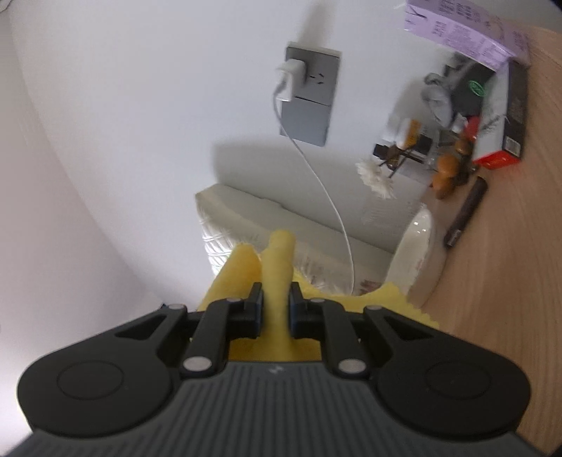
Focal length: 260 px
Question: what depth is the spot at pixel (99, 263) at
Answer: 78.9 in

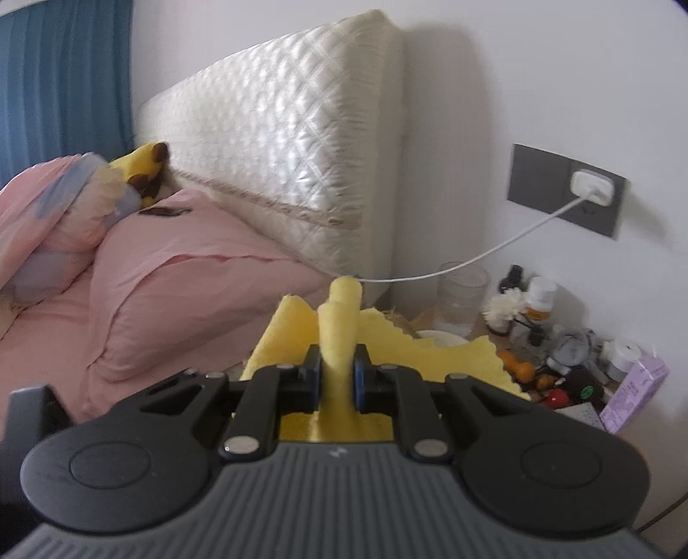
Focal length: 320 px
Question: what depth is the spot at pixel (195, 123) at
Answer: 30.9 in

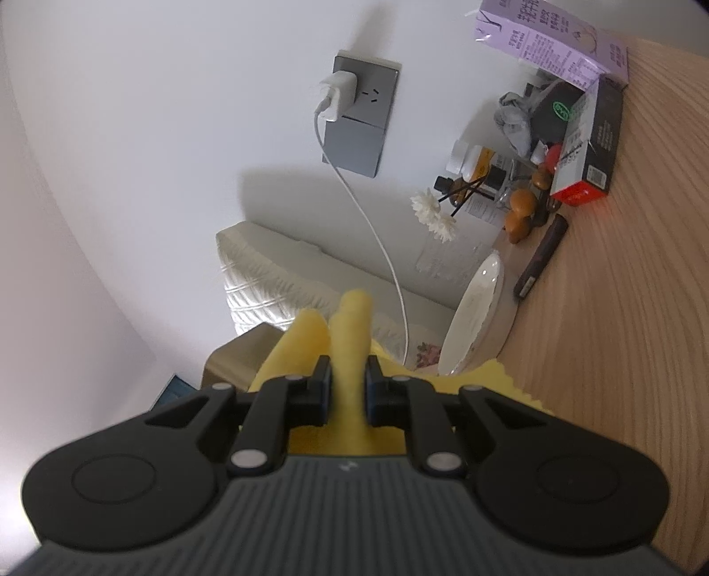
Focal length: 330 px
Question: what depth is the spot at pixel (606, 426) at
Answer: 3.9 in

